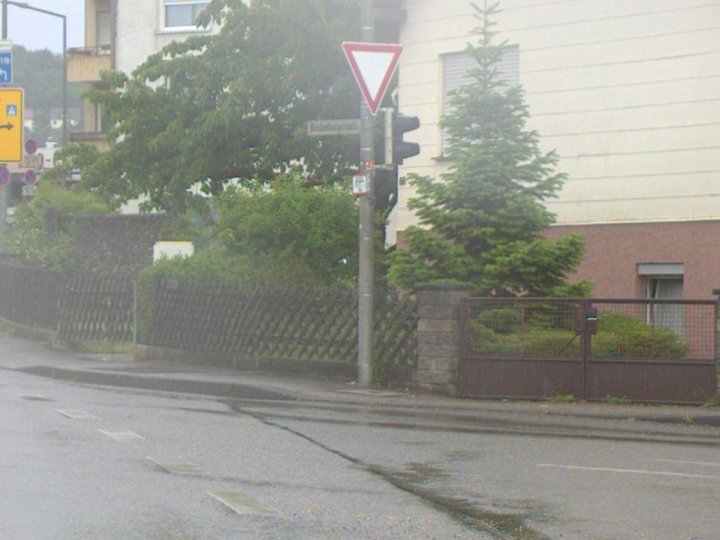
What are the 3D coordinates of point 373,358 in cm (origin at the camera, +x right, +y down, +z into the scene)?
(14, 93, 3270)

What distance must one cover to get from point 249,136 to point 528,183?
34.8 feet

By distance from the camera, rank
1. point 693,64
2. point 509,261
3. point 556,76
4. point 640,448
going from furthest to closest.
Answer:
point 556,76, point 693,64, point 509,261, point 640,448

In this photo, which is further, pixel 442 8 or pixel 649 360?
pixel 442 8

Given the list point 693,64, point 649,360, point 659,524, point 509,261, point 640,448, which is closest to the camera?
point 659,524

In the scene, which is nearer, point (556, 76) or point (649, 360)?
point (649, 360)

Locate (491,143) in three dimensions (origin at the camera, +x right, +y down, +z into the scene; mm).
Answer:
(1369, -1317, 32409)

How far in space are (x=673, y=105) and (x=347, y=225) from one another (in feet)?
13.8

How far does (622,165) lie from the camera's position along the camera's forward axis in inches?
1400

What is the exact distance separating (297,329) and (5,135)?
2970cm

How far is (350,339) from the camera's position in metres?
32.7

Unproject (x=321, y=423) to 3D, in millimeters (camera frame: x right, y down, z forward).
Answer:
(-323, 1273, 25872)

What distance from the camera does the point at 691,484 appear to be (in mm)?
19801

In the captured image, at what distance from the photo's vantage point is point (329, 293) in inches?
1294

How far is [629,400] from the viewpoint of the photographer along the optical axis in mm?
30000

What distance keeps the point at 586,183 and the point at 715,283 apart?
2.29 m

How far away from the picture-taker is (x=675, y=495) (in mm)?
18875

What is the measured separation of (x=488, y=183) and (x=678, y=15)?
3.85m

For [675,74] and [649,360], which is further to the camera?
[675,74]

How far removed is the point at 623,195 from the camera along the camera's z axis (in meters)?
35.5

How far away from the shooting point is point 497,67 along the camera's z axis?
3775cm

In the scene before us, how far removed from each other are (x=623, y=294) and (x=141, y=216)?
1855 cm

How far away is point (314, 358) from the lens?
33.1 metres
